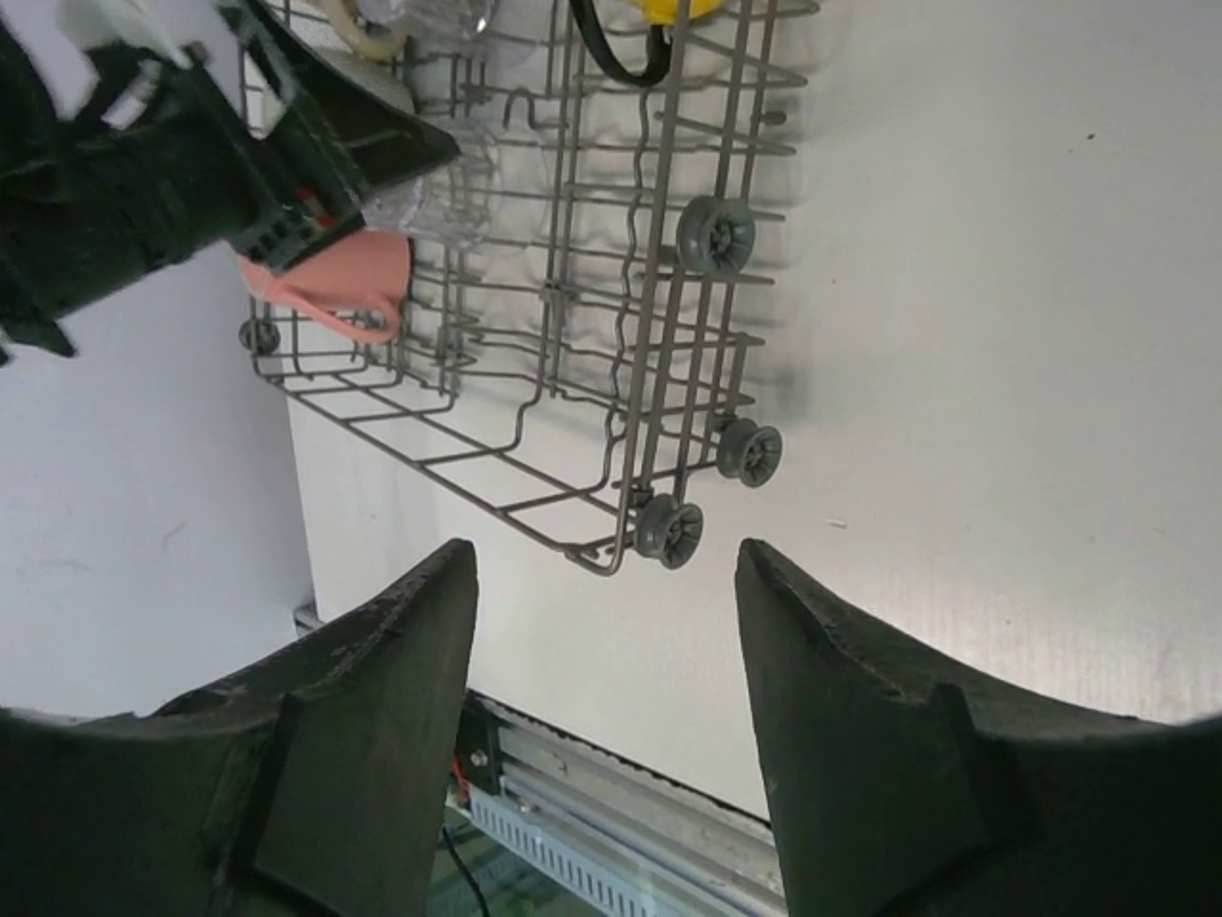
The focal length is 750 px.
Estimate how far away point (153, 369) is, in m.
0.78
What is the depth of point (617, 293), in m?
0.43
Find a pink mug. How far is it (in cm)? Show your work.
Pixel: (363, 276)
Edge pixels: (249, 286), (407, 286)
Size in pixels = 407 − 249 = 158 px
Physical size ≈ 11.1 cm
Distance from the camera = focal length × physical size / size in pixels = 750 × 11.1 / 158 = 52.7 cm
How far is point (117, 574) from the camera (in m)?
0.77
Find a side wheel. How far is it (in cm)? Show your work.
Pixel: (669, 535)
Edge pixels: (655, 558), (681, 505)
Size in pixels = √((681 − 655)² + (558 − 505)²) = 59 px
Physical size ≈ 2.5 cm
Distance from the camera = focal length × physical size / size in pixels = 750 × 2.5 / 59 = 31.8 cm
